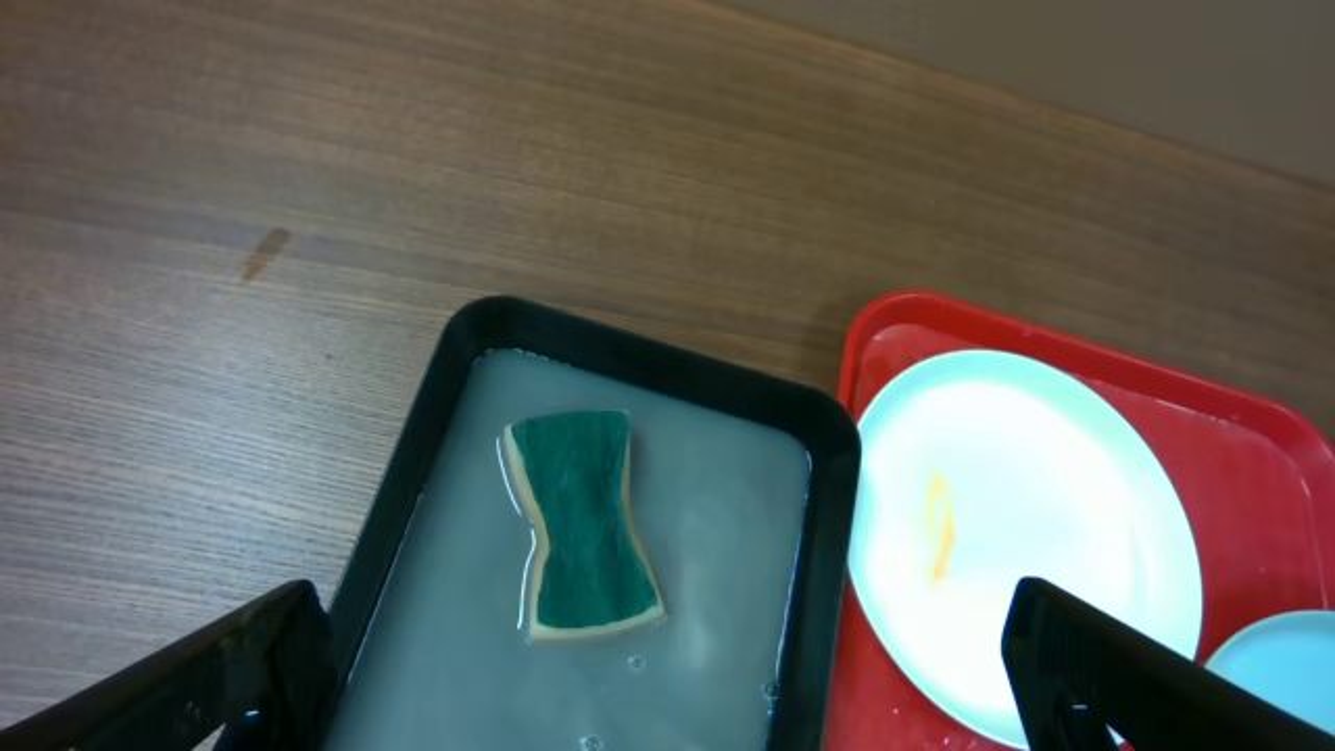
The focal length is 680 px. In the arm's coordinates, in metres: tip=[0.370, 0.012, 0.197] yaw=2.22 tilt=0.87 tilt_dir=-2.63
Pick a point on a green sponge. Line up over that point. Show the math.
Green sponge: at (591, 597)
Going straight down, the gripper lands at: (580, 647)
Error right in the image ~ 0.002 m
Error up in the image ~ 0.017 m
Image right, in the arm's axes = (cos(yaw), sin(yaw)) = (cos(2.22), sin(2.22)) = (-0.605, 0.797)
Image up, in the arm's axes = (-sin(yaw), cos(yaw)) = (-0.797, -0.605)
Move = error right * image right + error up * image up = 0.002 * (-0.605, 0.797) + 0.017 * (-0.797, -0.605) = (-0.015, -0.009) m
Target = tip + move = (0.370, 0.012) + (-0.015, -0.009) = (0.355, 0.003) m
Distance to move = sqrt((-0.015)**2 + (-0.009)**2) = 0.017 m
Lined up before moving (within 0.02 m)? 0.017 < 0.02, so yes
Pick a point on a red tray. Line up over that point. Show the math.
Red tray: at (1244, 455)
Going straight down, the gripper lands at: (580, 647)
Error right in the image ~ 0.369 m
Error up in the image ~ 0.106 m
Image right, in the arm's axes = (cos(yaw), sin(yaw)) = (cos(2.22), sin(2.22)) = (-0.605, 0.797)
Image up, in the arm's axes = (-sin(yaw), cos(yaw)) = (-0.797, -0.605)
Move = error right * image right + error up * image up = 0.369 * (-0.605, 0.797) + 0.106 * (-0.797, -0.605) = (-0.308, 0.230) m
Target = tip + move = (0.370, 0.012) + (-0.308, 0.230) = (0.062, 0.242) m
Distance to move = sqrt((-0.308)**2 + 0.230**2) = 0.384 m
Lined up before moving (within 0.02 m)? 0.384 >= 0.02, so no
